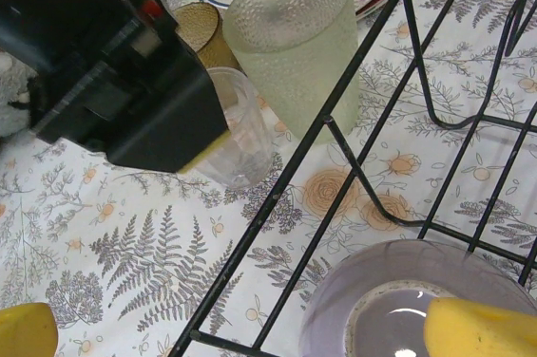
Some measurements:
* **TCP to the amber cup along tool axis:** 26cm
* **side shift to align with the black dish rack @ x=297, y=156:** right: 3cm
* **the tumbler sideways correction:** right: 3cm
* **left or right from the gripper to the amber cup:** left
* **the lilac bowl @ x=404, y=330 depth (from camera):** 14cm
